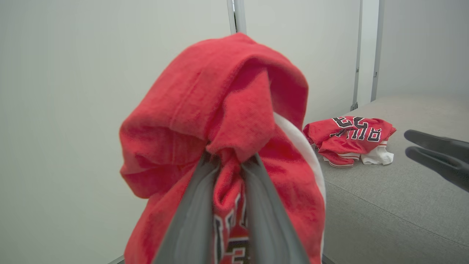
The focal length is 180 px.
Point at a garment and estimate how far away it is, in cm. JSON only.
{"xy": [220, 106], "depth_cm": 8.4}
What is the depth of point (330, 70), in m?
1.10
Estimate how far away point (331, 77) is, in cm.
111.9
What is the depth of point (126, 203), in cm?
60.5
